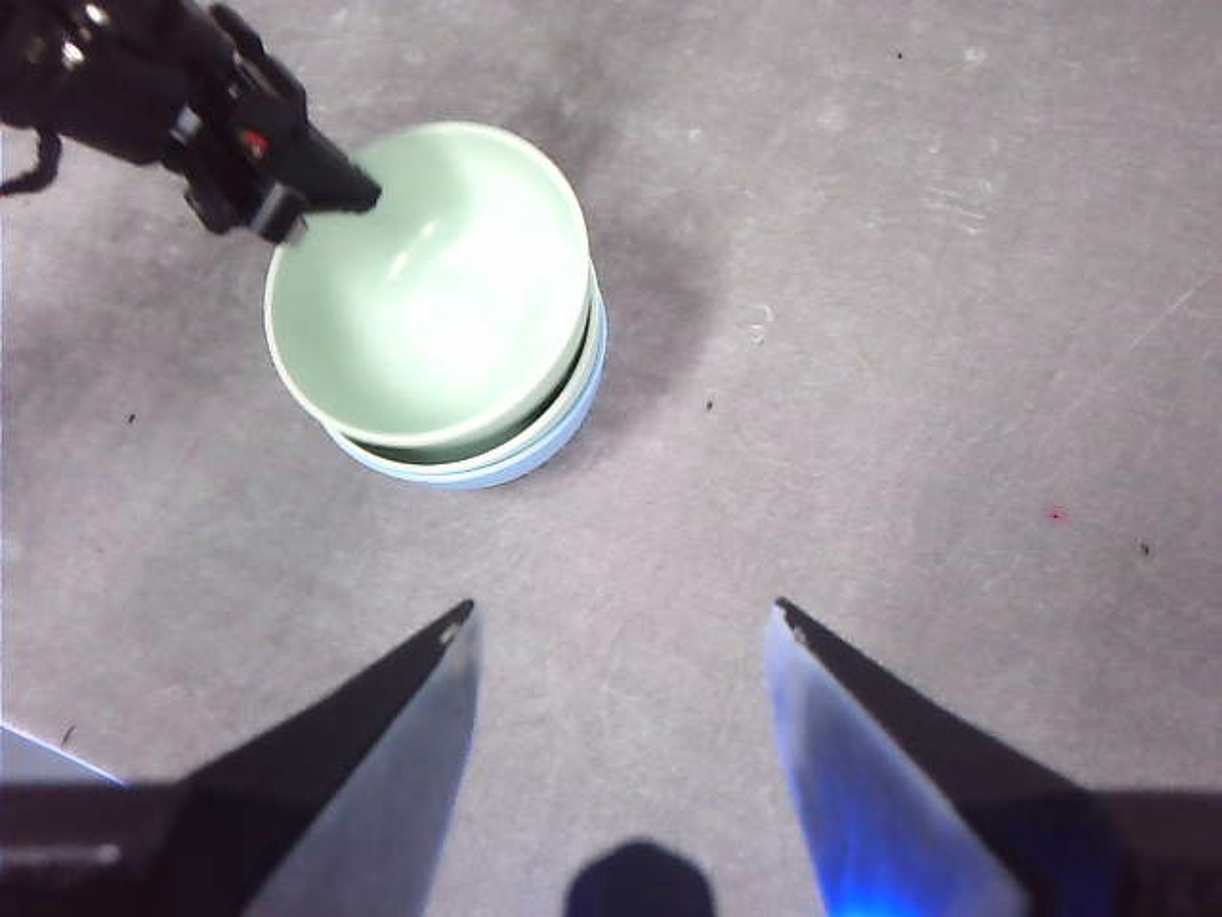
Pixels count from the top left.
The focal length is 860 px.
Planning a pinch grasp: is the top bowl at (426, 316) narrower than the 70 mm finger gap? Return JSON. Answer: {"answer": false}
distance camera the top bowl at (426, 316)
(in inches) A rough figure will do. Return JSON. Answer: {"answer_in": 15}
